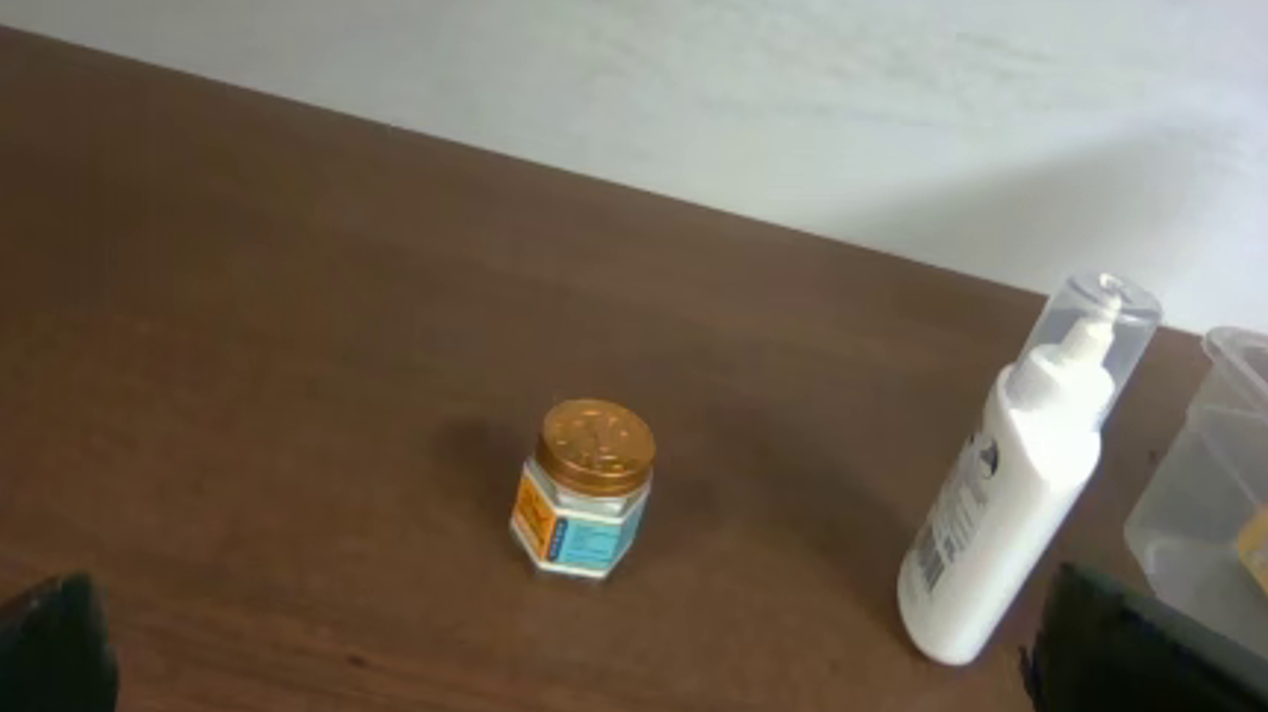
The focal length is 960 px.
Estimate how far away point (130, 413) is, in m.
0.352
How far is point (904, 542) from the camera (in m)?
0.378
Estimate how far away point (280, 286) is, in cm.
44.4
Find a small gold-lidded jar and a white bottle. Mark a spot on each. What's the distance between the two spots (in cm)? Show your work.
Small gold-lidded jar: at (583, 495), depth ≈ 30.3 cm
White bottle: at (1028, 460), depth ≈ 28.1 cm
Offset in the image plane ≈ 13.2 cm
Depth offset = 30.3 − 28.1 = 2.2 cm
Total distance = √(offset in the image plane² + depth offset²) = √(13.2² + 2.2²) = 13.4 cm
